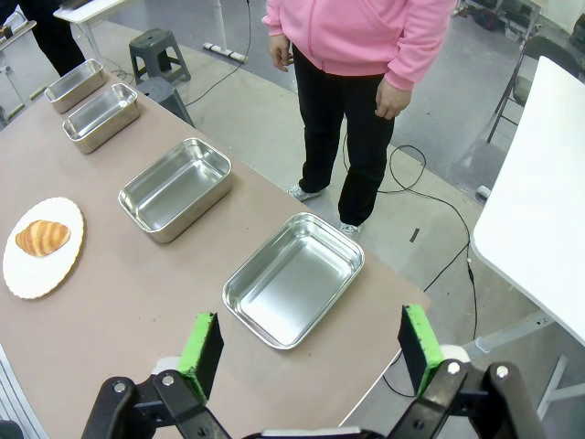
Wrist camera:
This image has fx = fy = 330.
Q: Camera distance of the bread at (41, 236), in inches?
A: 19
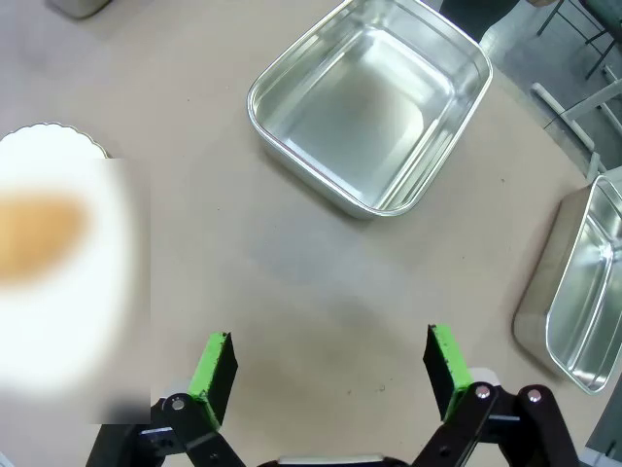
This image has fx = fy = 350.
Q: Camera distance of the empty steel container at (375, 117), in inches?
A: 11
